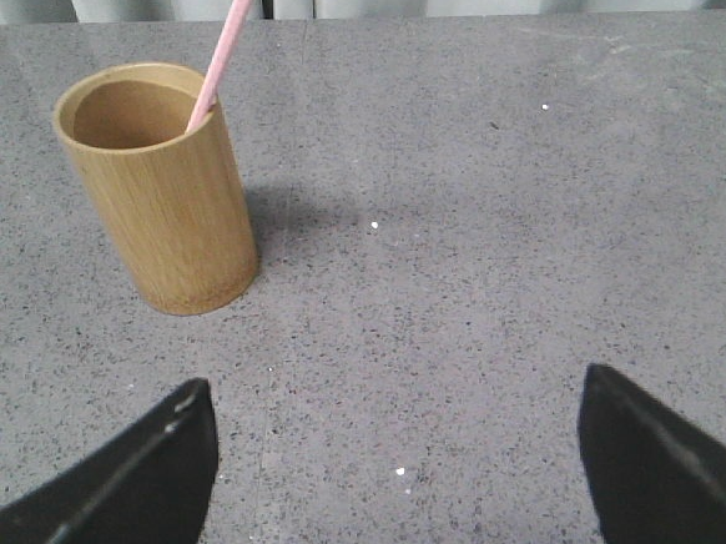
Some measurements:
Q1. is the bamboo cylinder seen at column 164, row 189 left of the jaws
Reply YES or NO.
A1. YES

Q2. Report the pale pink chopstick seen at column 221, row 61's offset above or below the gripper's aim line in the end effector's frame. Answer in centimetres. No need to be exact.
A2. up by 5

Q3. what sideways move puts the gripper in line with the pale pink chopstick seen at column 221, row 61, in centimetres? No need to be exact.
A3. left by 8

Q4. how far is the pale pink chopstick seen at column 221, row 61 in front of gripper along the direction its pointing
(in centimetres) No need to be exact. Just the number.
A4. 20

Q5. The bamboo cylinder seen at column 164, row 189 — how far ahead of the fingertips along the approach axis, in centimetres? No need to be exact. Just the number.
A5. 20

